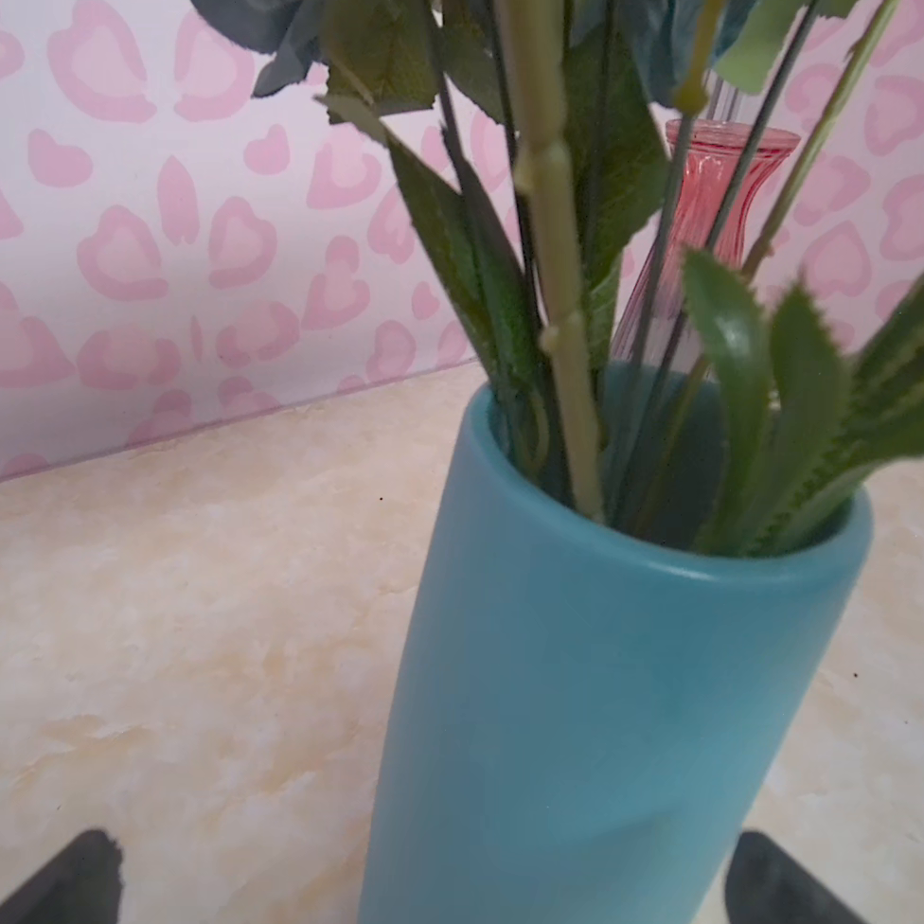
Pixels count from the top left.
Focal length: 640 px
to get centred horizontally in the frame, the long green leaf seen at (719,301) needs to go left.
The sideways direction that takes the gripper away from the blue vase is left.
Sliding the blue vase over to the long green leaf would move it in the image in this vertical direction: up.
